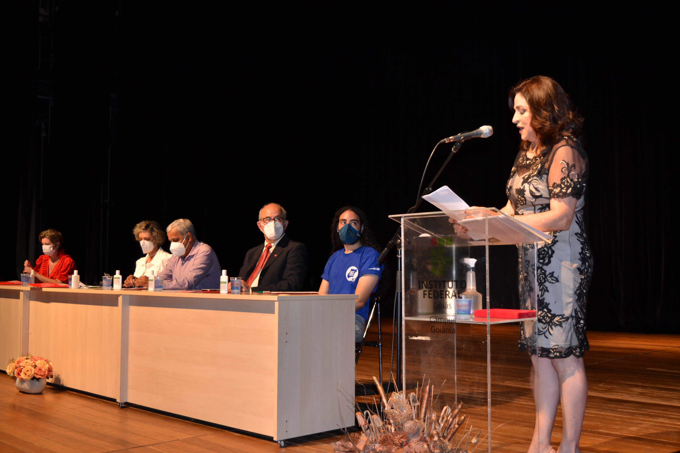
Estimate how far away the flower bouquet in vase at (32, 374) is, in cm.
388.5
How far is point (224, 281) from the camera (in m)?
3.078
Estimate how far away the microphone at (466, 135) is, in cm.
239.6
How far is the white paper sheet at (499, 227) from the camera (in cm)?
180.5
